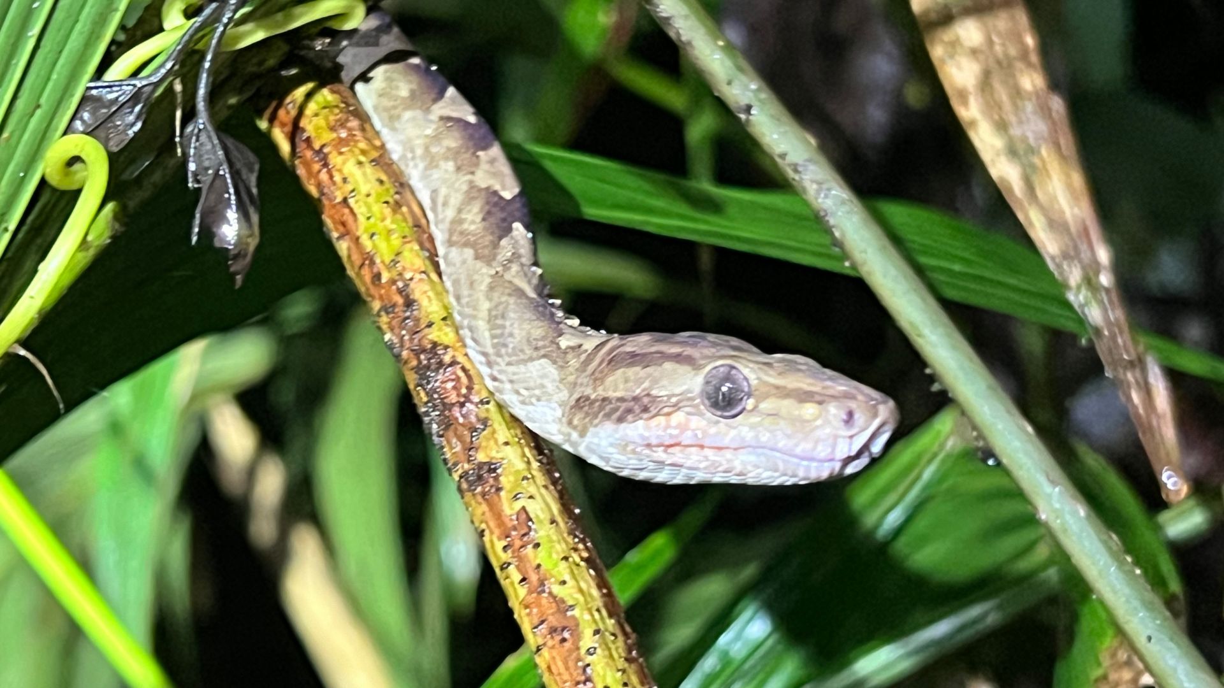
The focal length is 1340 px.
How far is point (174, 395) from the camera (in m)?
0.224
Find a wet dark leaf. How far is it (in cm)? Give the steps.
Pixel: (224, 193)
Endpoints: (203, 120), (240, 281)
Size in pixels = √((240 − 203)² + (281 − 120)²) = 165 px
Real size ≈ 2.2 cm
Distance from the camera = focal length × real size / size in pixels = 1340 × 2.2 / 165 = 17.9 cm
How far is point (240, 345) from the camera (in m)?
0.245
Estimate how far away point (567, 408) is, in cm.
21.8
